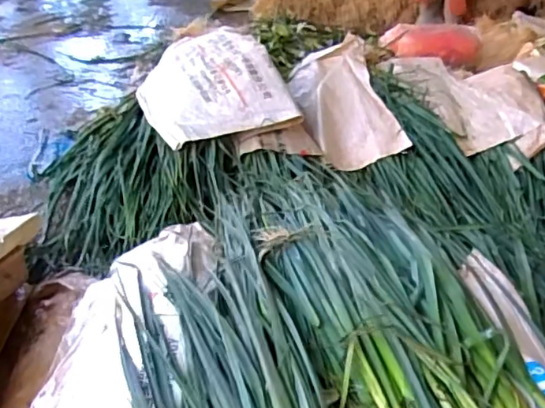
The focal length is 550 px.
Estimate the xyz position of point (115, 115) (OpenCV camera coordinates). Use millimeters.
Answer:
(-454, -255, 1600)

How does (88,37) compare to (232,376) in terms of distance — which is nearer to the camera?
(232,376)

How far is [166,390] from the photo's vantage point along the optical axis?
0.633 m

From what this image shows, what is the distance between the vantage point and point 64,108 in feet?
6.313

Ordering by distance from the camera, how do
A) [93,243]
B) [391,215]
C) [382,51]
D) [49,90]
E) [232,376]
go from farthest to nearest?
[49,90]
[382,51]
[93,243]
[391,215]
[232,376]

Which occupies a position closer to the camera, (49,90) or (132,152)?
(132,152)

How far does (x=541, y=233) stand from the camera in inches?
48.43

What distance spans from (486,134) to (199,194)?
2.510ft

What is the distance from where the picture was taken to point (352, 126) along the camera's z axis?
54.60 inches

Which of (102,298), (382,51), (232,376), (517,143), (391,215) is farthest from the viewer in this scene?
(382,51)

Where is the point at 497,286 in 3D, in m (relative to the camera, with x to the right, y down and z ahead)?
(0.330, 0.122, 0.815)

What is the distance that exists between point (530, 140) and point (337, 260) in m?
0.858

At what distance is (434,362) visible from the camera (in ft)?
1.980

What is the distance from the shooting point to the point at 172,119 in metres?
1.218

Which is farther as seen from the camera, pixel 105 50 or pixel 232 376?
pixel 105 50

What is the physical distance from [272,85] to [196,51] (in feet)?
0.884

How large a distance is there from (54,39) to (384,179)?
1.937 metres

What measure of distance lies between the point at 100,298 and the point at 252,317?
0.298 m

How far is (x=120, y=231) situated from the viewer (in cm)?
118.1

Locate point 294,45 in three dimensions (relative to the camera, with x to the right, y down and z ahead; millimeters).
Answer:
(84, -600, 2100)

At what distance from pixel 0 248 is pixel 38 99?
131.1cm

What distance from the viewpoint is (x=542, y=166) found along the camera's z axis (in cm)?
135.5

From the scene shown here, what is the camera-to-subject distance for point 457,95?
1.582m
